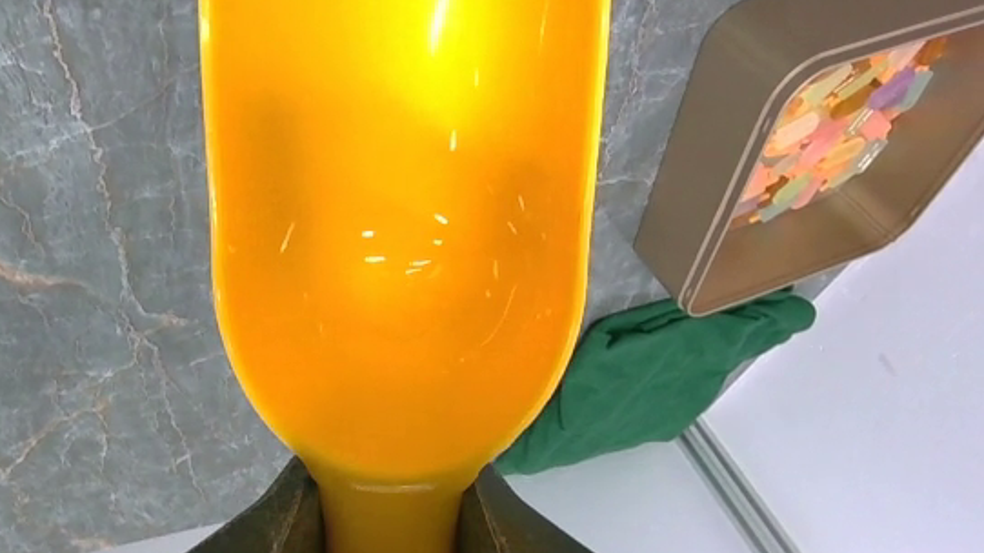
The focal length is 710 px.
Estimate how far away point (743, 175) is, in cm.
36.2
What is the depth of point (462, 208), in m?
0.11
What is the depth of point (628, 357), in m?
0.56
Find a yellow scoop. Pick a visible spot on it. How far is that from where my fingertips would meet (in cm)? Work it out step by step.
Where the fingertips would meet: at (393, 448), depth ≈ 14.9 cm
Yellow scoop: at (402, 64), depth ≈ 9.7 cm
Ahead = object depth - fingertip depth = 9.7 - 14.9 = -5.2 cm
Right of the fingertips ≈ 0.2 cm
Down from the fingertips ≈ -6.0 cm
Total distance = √(ahead² + right² + down²) = √((-5.2)² + 0.2² + (-6.0)²) = 7.9 cm
